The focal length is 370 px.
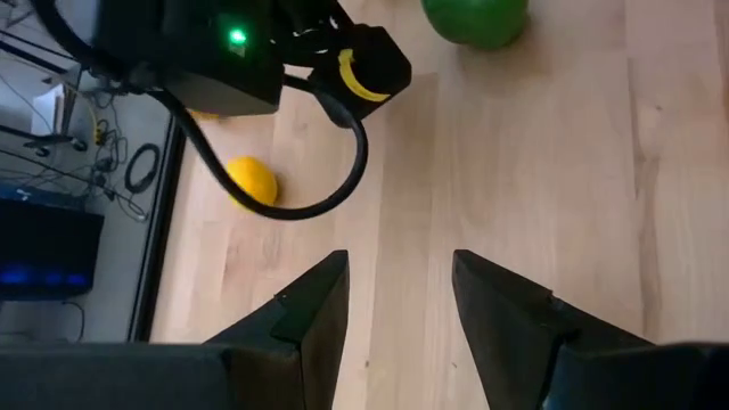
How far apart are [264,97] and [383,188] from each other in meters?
0.187

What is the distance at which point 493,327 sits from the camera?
8.2 cm

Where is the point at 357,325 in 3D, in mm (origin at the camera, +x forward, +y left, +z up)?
(317, 9, -100)

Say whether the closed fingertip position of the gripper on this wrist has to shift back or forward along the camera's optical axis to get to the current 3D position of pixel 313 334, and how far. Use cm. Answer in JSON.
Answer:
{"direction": "back", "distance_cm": 4.4}

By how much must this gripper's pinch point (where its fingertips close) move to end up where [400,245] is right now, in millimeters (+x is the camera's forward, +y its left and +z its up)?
(203, -18, -12)

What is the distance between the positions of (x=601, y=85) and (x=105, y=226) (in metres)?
2.647

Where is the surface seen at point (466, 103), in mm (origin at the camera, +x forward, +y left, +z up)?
(311, -83, 89)

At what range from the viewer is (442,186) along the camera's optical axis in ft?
1.002

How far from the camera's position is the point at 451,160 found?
306 mm

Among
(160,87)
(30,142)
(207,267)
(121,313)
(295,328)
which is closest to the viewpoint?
(295,328)

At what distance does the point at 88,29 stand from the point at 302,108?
0.289m

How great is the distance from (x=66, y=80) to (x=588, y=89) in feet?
11.209

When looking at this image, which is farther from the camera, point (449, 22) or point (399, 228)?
point (399, 228)

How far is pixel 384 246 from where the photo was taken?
320mm

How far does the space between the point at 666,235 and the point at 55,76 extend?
3.614 meters

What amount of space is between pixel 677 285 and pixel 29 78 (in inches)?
148.35

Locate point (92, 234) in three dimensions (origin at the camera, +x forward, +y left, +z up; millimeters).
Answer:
(2212, 1663, -152)

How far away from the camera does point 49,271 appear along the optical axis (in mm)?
2016

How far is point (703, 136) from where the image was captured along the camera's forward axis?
22.9cm

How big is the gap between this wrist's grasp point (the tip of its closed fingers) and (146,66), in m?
0.118

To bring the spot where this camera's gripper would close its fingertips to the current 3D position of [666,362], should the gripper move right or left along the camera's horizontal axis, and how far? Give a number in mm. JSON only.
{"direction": "right", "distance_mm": 22}

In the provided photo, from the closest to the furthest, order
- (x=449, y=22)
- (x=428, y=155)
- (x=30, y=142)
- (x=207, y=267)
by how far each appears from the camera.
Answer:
(x=449, y=22) < (x=428, y=155) < (x=207, y=267) < (x=30, y=142)

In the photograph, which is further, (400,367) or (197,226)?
(197,226)

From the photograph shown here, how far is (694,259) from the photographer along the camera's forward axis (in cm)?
21.9

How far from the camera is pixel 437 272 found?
29.2 cm

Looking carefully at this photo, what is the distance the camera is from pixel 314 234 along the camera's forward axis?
1.178 feet

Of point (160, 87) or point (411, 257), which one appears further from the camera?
point (411, 257)
